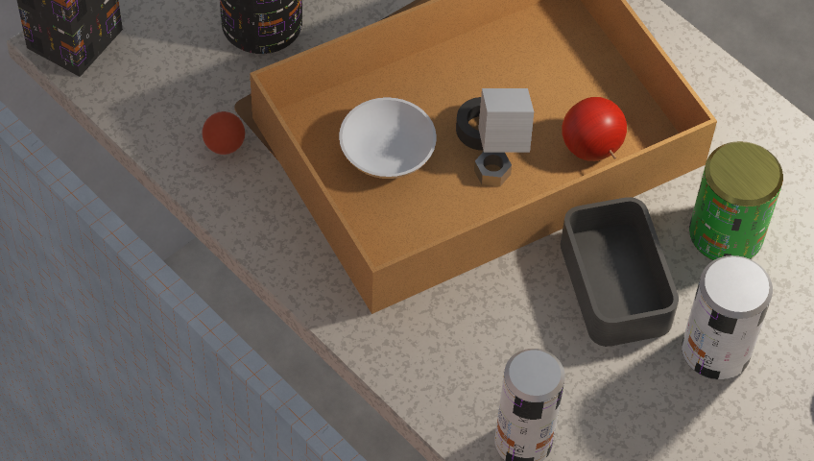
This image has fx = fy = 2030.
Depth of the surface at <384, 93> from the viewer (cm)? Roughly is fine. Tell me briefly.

Close to 208cm.

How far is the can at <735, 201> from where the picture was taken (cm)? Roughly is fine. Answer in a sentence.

It's 189cm away.

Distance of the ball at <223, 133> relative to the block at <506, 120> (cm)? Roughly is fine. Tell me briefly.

~28cm

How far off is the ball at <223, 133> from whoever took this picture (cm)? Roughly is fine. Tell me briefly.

200cm from the camera.

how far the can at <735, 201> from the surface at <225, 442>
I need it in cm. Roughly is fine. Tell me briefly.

Looks like 61cm.

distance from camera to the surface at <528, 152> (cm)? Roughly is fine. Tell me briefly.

Roughly 204cm.

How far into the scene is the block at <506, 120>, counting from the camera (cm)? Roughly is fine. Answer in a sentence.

I'd estimate 198cm.

